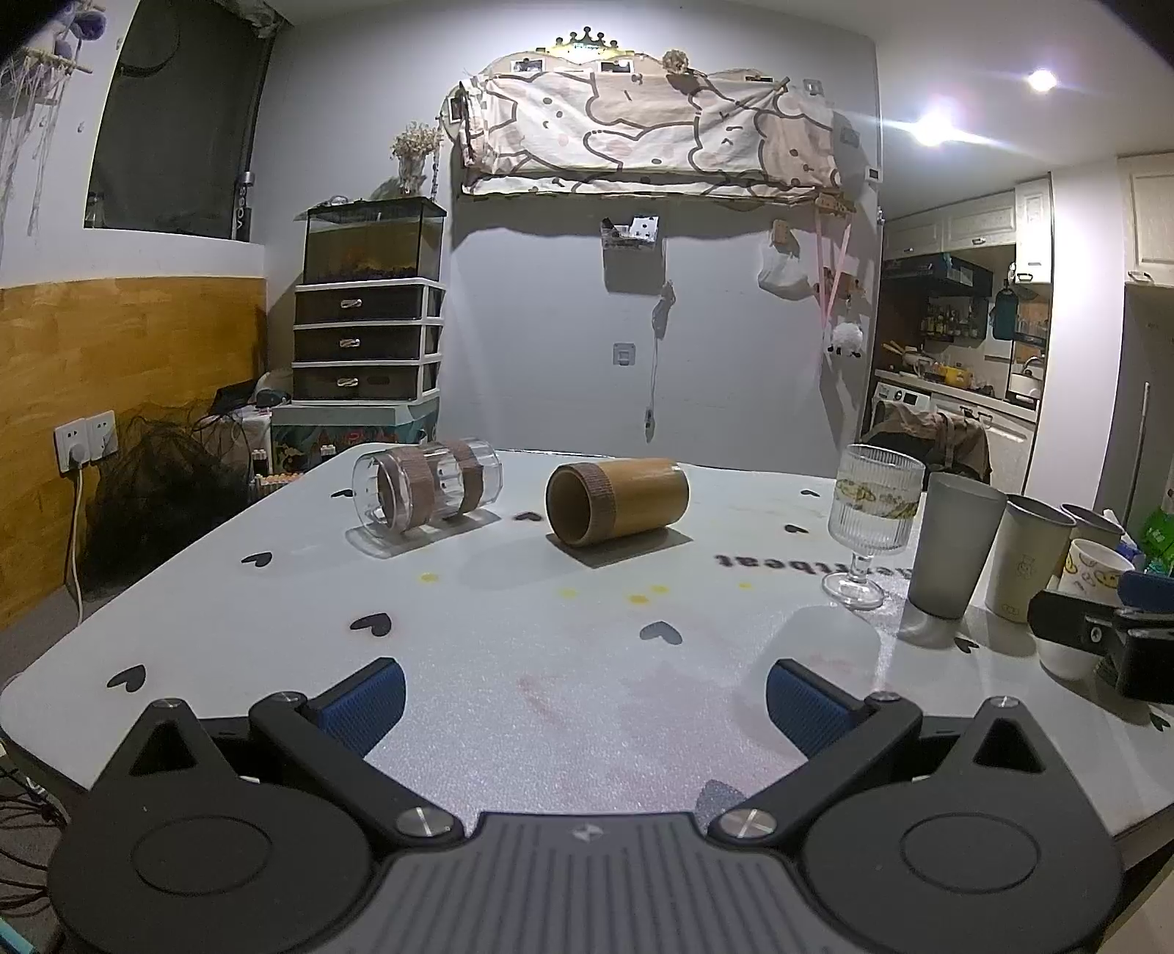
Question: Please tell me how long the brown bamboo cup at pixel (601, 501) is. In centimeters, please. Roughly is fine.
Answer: 14 cm

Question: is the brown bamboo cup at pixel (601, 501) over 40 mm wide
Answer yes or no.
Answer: Yes

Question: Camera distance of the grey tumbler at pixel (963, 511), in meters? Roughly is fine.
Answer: 0.36 m

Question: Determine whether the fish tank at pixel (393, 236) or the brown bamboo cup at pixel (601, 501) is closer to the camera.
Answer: The brown bamboo cup

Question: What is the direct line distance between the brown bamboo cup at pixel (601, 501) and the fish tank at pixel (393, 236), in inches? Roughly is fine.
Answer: 39 in

